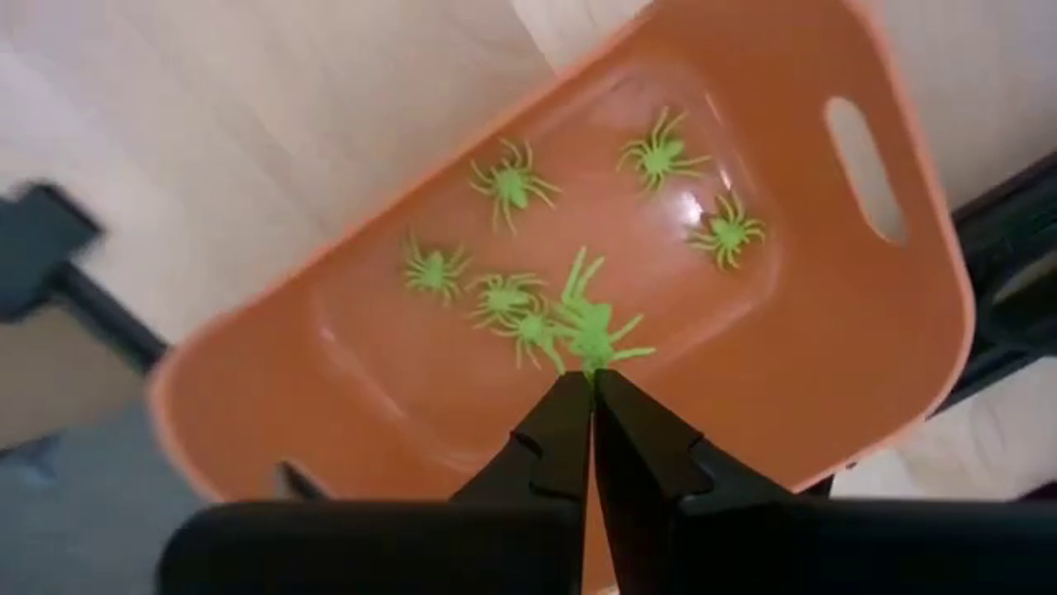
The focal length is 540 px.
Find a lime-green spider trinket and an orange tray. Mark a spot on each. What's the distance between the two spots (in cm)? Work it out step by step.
Lime-green spider trinket: at (729, 230), depth ~ 21.5 cm
Orange tray: at (347, 380), depth ~ 22.7 cm
Offset in the image plane ~ 16.8 cm
Depth offset = 22.7 - 21.5 = 1.2 cm
Distance = sqrt(offset in the image plane**2 + depth offset**2) = sqrt(16.8**2 + 1.2**2) = 16.8 cm
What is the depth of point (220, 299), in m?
0.22
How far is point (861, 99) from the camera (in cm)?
13.2
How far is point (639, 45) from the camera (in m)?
0.18
